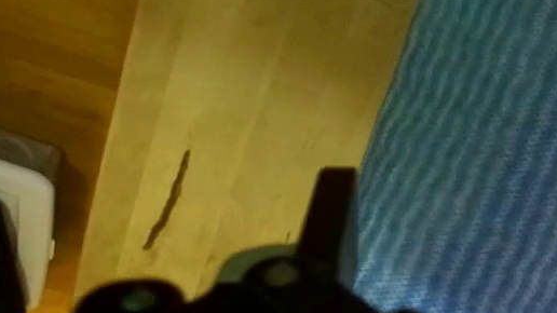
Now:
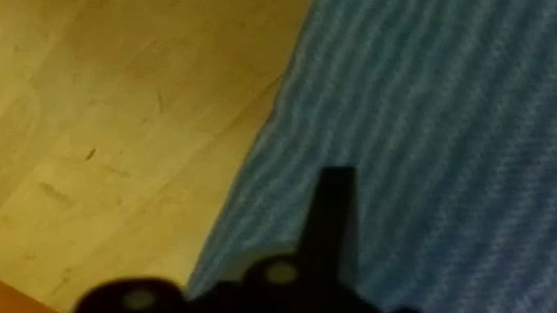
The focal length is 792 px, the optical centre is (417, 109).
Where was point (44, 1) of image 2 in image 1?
[226, 132]
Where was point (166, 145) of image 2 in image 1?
hidden
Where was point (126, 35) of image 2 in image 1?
[288, 136]
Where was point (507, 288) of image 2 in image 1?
out of view
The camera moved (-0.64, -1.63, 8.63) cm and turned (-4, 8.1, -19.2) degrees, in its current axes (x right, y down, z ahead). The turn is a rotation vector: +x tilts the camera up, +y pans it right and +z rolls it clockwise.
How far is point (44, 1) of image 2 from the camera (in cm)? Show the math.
Same point in image 1: (226, 132)
Lens distortion: small
Corrected for the turn = (226, 132) rotated by (4, -8.1, 19.2) degrees = (116, -9)
Parallax in x = 116 − 44 = 72 px
Pixels from centre = 116 − 417 = -301 px
Depth = (focal length × move right − pixels from centre × move ahead) ÷ parallax = (792 × (-0.64) − (-301) × 8.63) ÷ 72 = (-506.88 − (-2597.63)) ÷ 72 = 2090.75 ÷ 72 = 29.0 cm
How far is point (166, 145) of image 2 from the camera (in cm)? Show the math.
Same point in image 1: hidden, so can't triangulate
Estimated depth ≈ 33.4 cm
